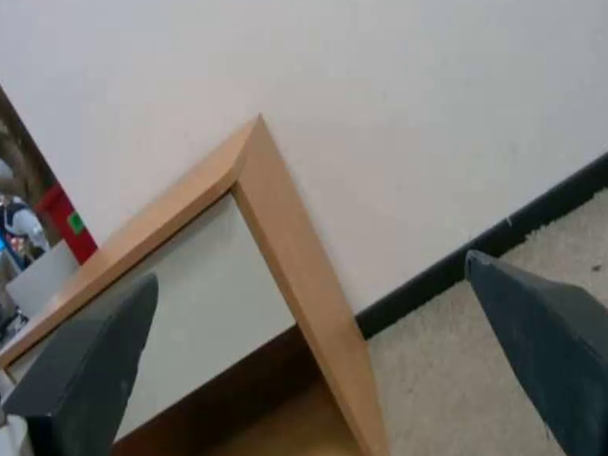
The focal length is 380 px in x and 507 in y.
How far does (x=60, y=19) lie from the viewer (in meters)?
0.678

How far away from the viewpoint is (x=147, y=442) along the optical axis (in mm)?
672

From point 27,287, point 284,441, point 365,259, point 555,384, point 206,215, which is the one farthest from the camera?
point 27,287

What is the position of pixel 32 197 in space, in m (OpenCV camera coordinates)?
(-0.832, -0.071, 1.117)

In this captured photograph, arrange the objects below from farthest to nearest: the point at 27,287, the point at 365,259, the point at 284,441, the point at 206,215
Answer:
the point at 27,287, the point at 365,259, the point at 284,441, the point at 206,215

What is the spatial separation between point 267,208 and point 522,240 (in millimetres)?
608

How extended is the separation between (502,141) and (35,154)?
3.977 ft

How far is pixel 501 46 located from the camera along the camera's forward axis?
0.722 m

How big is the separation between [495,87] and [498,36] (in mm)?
68

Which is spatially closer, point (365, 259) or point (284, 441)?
point (284, 441)

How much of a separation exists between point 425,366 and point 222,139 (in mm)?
518

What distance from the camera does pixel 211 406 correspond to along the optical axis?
87.0cm

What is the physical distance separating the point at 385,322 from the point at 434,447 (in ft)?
0.895

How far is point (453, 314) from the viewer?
79.9 cm

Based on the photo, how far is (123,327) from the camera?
99 mm

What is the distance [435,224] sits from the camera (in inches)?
32.01

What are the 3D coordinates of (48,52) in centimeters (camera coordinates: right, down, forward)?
(-48.0, -24.9, 69.1)

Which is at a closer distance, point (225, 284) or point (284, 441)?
point (225, 284)

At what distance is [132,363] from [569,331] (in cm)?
10.9

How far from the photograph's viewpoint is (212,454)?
75.0 cm

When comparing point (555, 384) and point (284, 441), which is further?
point (284, 441)

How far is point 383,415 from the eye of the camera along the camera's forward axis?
0.718 metres

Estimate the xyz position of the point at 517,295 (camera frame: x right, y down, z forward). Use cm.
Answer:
(5.8, 1.4, 10.7)
